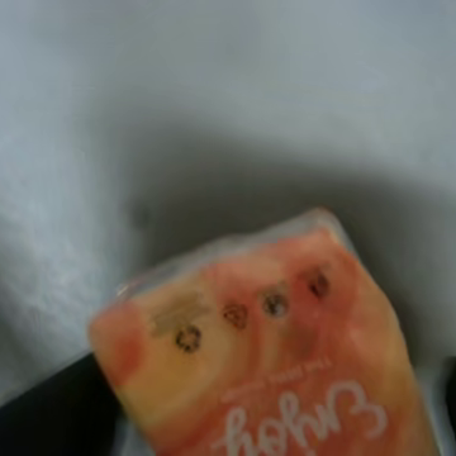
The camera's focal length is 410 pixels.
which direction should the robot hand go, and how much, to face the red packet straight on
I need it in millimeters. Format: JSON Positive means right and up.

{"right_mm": -4, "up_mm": 22}

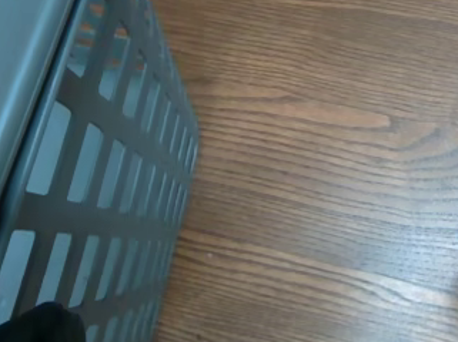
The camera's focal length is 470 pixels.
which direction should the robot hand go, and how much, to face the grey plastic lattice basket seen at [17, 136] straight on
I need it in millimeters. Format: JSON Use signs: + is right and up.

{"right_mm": -50, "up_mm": 40}

